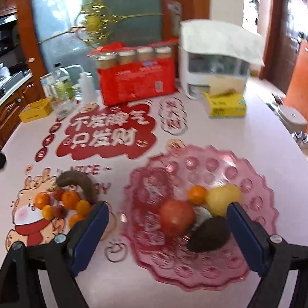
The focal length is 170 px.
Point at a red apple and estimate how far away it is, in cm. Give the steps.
Position in the image: (176, 217)
Endpoints: (158, 215), (194, 221)
Size in the image = sqrt((194 - 158)^2 + (221 - 215)^2) = 36 px
Real size: about 6.0 cm
Depth = focal length * real size / size in the image = 170 * 6.0 / 36 = 28.3 cm
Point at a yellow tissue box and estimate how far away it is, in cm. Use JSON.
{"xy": [227, 104], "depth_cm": 50.6}
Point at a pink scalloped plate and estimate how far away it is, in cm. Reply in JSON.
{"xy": [222, 165], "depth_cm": 34.7}
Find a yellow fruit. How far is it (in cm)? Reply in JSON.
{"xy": [222, 197], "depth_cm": 26.8}
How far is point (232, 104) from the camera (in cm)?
50.5
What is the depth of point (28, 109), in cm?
58.8
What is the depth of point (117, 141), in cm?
47.5
